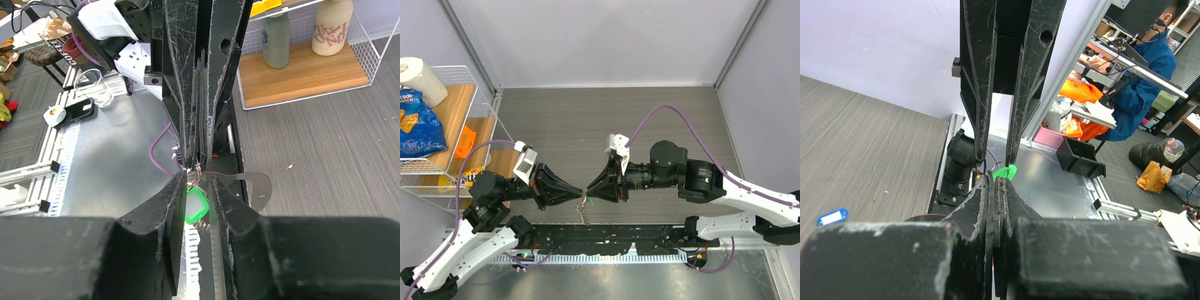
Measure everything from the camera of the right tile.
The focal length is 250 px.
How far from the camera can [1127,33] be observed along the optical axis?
80.4 centimetres

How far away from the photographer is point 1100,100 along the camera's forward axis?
1438 millimetres

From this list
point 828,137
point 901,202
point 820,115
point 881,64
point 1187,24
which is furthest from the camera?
point 1187,24

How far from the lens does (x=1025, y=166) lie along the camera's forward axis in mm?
817

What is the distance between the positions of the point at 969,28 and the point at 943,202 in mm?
477

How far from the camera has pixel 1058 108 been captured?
0.885 metres

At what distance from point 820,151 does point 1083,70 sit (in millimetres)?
837

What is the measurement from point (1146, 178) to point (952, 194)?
9.274 feet

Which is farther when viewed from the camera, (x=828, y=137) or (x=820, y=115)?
(x=820, y=115)

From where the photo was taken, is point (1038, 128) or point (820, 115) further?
point (1038, 128)

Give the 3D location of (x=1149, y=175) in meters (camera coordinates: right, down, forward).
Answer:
(1.695, 0.273, 2.764)

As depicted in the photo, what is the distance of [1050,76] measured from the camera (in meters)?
0.801

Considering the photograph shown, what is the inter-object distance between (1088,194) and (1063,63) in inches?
17.36

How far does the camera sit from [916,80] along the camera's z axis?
789mm

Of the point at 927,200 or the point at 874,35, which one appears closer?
the point at 927,200

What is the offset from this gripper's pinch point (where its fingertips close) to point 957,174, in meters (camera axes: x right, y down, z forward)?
(-0.104, 0.040, 0.459)

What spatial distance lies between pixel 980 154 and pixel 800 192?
0.485m

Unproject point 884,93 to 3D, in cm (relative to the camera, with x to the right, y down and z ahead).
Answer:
(-38.2, -19.1, 80.4)

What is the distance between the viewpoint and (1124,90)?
1.353 metres

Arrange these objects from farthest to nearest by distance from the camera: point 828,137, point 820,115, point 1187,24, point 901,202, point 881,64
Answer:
point 1187,24 > point 881,64 > point 820,115 > point 828,137 > point 901,202

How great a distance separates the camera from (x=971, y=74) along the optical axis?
0.184 metres

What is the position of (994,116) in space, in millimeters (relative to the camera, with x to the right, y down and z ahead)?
(-21, -125, 884)

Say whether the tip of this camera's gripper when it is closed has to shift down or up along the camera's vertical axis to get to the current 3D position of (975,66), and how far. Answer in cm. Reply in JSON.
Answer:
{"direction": "up", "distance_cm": 7.1}

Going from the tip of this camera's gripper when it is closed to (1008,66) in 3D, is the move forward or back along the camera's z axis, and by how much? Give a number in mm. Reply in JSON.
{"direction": "forward", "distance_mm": 42}

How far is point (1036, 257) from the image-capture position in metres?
0.032

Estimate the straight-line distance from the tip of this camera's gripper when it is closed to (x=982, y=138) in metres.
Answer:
0.028

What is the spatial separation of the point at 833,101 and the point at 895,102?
0.183 metres
